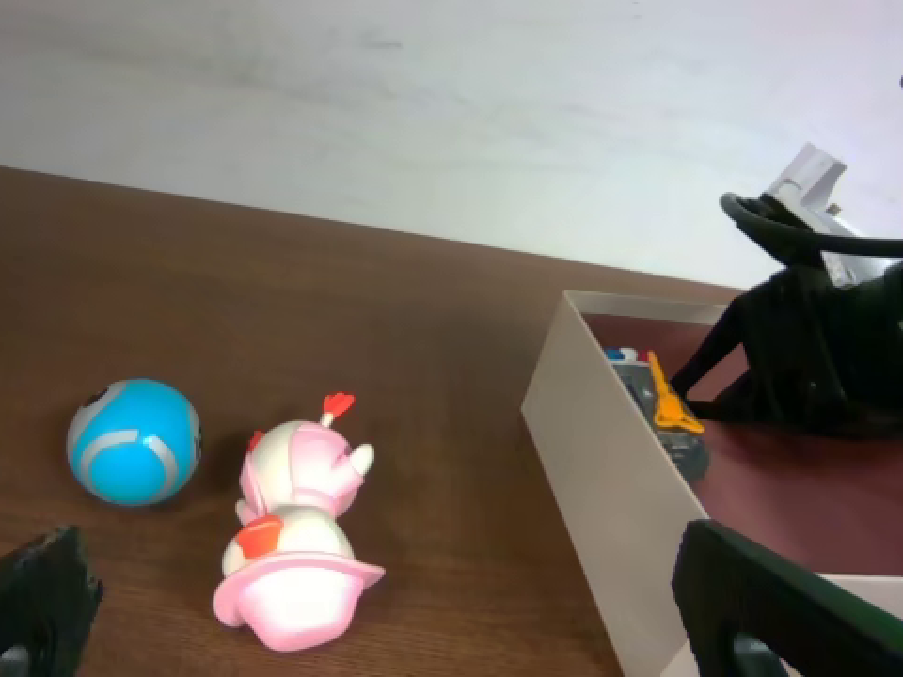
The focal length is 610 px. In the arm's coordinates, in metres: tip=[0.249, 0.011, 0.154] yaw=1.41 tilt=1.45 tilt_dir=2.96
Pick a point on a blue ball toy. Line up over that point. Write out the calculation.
Blue ball toy: at (136, 425)
Spot straight below the gripper: below the picture
Error right in the picture ≈ -0.094 m
Error up in the picture ≈ 0.141 m
Picture right, in the arm's axes = (cos(yaw), sin(yaw)) = (cos(1.41), sin(1.41)) = (0.160, 0.987)
Picture up, in the arm's axes = (-sin(yaw), cos(yaw)) = (-0.987, 0.160)
Move = error right * picture right + error up * picture up = -0.094 * (0.160, 0.987) + 0.141 * (-0.987, 0.160) = (-0.154, -0.070) m
Goal = tip + move = (0.249, 0.011) + (-0.154, -0.070) = (0.095, -0.059) m
Distance to move = sqrt((-0.154)^2 + (-0.070)^2) = 0.169 m
Lined up before the move (within 0.02 m)? 0.169 >= 0.02, so no
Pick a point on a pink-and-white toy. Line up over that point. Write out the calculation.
Pink-and-white toy: at (296, 582)
Spot straight below the gripper: below the picture
Error right in the picture ≈ -0.015 m
Error up in the picture ≈ 0.081 m
Picture right, in the arm's axes = (cos(yaw), sin(yaw)) = (cos(1.41), sin(1.41)) = (0.160, 0.987)
Picture up, in the arm's axes = (-sin(yaw), cos(yaw)) = (-0.987, 0.160)
Move = error right * picture right + error up * picture up = -0.015 * (0.160, 0.987) + 0.081 * (-0.987, 0.160) = (-0.082, -0.002) m
Goal = tip + move = (0.249, 0.011) + (-0.082, -0.002) = (0.167, 0.009) m
Distance to move = sqrt((-0.082)^2 + (-0.002)^2) = 0.082 m
Lined up before the move (within 0.02 m)? 0.082 >= 0.02, so no
